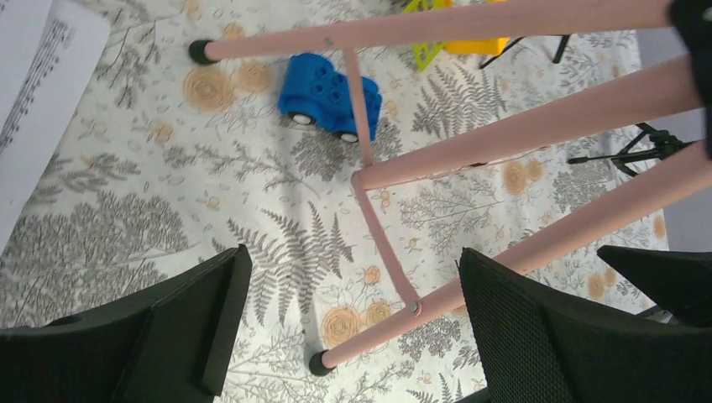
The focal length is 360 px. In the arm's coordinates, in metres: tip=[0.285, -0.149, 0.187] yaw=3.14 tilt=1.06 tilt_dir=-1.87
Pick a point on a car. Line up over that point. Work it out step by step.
Car: pixel (327, 96)
Spot straight below the gripper: (257, 248)
Gap right in the image ≈ 0.046 m
Gap up in the image ≈ 0.127 m
Image right, in the arm's axes = (cos(yaw), sin(yaw)) = (cos(3.14), sin(3.14)) = (-1.000, 0.002)
Image up, in the arm's axes = (-sin(yaw), cos(yaw)) = (-0.002, -1.000)
Move = gap right * image right + gap up * image up = 0.046 * (-1.000, 0.002) + 0.127 * (-0.002, -1.000) = (-0.046, -0.127) m
New position = tip + move = (0.285, -0.149) + (-0.046, -0.127) = (0.239, -0.276) m
Length of the move = sqrt((-0.046)^2 + (-0.127)^2) = 0.135 m
Already lined up (within 0.02 m)? 0.135 >= 0.02, so no
